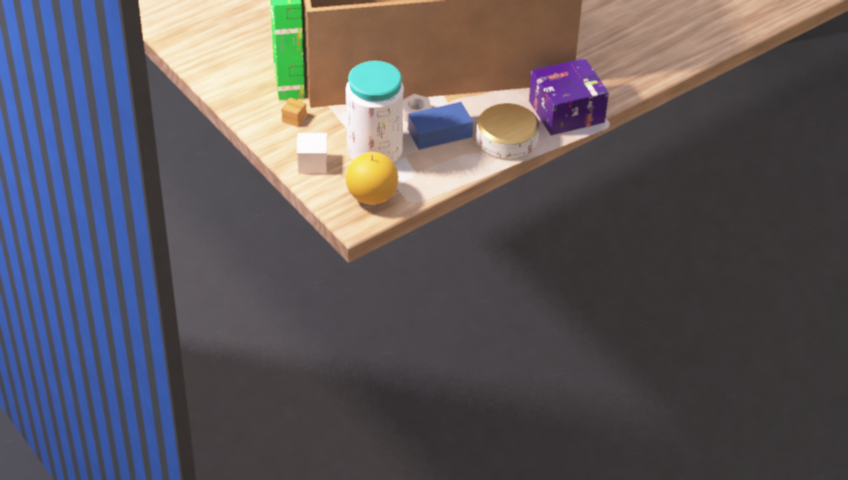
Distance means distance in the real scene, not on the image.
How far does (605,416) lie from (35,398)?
39.86 inches

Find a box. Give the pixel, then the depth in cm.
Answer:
(568, 96), 234.0 cm

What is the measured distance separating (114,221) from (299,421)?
1097 millimetres

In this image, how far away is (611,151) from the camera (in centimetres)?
359.6

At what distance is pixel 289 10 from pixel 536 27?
0.34 metres

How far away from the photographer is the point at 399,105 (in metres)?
2.25

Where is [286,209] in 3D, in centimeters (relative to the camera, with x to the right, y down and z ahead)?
(-27.9, -6.2, 345.1)

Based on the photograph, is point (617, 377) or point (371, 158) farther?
point (617, 377)

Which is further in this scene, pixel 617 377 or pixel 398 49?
pixel 617 377

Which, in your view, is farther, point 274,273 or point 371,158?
point 274,273

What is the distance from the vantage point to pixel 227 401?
3095 mm

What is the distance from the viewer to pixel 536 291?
330.6cm

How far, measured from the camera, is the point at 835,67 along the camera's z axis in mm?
3811

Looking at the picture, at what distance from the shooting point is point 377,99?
2.23 m

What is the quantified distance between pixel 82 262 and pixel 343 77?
1.458ft

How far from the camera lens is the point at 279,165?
2.31 m

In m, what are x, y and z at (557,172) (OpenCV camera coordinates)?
(0.278, -0.141, 3.546)

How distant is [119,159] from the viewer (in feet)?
6.31
